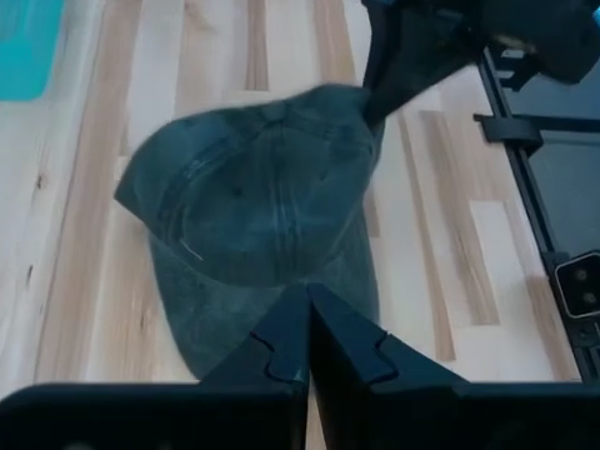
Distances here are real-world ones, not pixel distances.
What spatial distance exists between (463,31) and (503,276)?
204mm

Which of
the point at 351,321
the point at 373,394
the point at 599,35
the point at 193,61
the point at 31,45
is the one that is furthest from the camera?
the point at 193,61

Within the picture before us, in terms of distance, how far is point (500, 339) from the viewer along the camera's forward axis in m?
0.32

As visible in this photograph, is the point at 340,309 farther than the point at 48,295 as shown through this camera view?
No

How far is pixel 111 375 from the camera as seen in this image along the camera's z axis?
0.26 m

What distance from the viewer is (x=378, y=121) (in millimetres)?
282

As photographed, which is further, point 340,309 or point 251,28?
point 251,28

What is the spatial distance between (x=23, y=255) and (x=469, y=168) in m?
0.39

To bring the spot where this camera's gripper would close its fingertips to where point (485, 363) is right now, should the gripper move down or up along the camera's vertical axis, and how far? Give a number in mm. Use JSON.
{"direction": "down", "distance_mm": 85}

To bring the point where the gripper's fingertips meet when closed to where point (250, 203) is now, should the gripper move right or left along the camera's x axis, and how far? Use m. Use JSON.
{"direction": "left", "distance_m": 0.035}

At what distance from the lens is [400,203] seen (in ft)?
1.19

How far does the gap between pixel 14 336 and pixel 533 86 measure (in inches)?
80.96

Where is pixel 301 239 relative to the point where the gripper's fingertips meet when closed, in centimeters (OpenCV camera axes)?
(-0.2, -1.1, 13.8)

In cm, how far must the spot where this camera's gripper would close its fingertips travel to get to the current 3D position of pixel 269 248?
14.0

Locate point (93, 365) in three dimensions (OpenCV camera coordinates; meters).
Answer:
(-0.141, 0.095, 0.264)

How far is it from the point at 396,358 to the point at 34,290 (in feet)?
0.97

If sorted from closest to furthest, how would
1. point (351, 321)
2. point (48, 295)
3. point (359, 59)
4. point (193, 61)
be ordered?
point (351, 321) < point (48, 295) < point (193, 61) < point (359, 59)

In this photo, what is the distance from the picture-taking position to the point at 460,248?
354 mm

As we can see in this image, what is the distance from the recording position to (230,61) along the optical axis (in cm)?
40.2

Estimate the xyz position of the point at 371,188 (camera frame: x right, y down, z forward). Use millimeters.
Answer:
(63, -33, 365)

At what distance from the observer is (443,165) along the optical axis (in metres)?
0.39

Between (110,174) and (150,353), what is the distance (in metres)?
0.15

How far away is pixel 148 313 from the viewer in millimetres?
285

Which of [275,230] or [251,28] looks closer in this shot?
[275,230]

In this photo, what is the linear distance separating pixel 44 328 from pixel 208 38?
31.2 cm

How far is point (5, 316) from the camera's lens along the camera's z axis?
266 mm

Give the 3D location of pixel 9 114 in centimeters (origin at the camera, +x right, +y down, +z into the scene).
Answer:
(-25.3, -9.6, 33.4)
